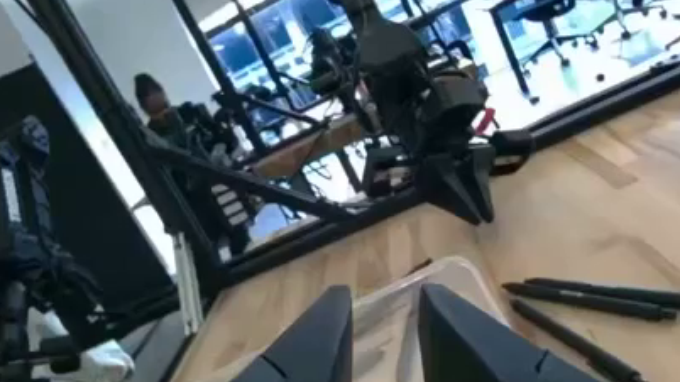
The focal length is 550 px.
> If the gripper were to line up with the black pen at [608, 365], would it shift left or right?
right
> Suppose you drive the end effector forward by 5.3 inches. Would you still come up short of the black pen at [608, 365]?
yes
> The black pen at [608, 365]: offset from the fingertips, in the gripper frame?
5.8 inches right; 5.6 inches down; 7.2 inches forward
